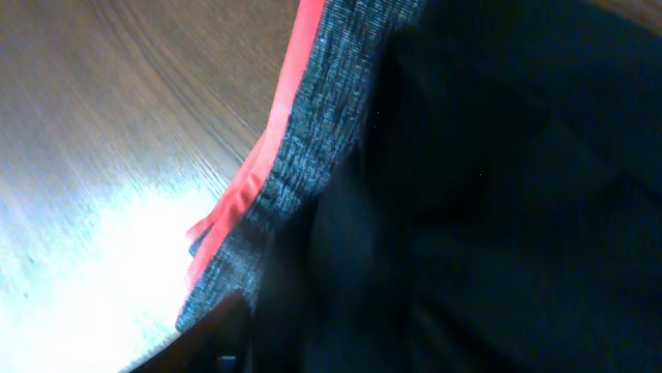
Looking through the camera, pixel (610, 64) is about 5.0 inches away.
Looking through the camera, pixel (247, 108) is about 7.9 inches away.
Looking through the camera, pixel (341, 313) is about 6.0 inches away.
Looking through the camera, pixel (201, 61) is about 8.6 inches away.
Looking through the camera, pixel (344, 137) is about 5.6 inches away.
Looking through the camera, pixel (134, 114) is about 9.4 inches away.
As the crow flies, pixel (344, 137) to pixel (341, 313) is 3.1 inches.
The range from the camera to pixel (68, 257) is 10.2 inches.
